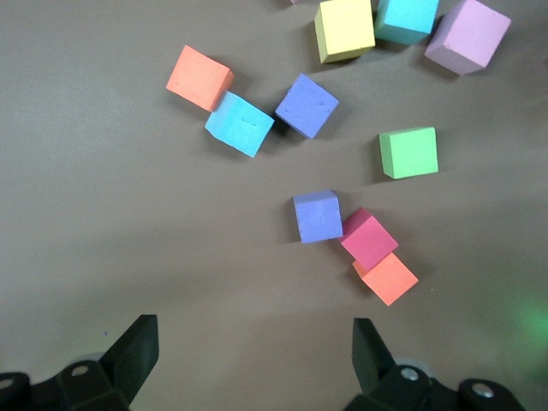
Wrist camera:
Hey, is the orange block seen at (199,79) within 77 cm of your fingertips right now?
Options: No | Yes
Yes

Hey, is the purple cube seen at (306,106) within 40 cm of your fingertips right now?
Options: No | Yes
Yes

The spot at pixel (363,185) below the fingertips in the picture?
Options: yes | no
no

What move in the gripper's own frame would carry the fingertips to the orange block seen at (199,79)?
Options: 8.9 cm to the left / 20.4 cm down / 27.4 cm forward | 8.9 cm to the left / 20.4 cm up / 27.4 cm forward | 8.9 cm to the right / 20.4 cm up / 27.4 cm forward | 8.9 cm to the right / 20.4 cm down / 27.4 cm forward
8.9 cm to the left / 20.4 cm up / 27.4 cm forward

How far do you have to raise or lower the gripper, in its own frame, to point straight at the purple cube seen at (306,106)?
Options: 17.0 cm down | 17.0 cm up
17.0 cm up

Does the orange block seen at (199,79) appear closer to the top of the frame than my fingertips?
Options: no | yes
yes

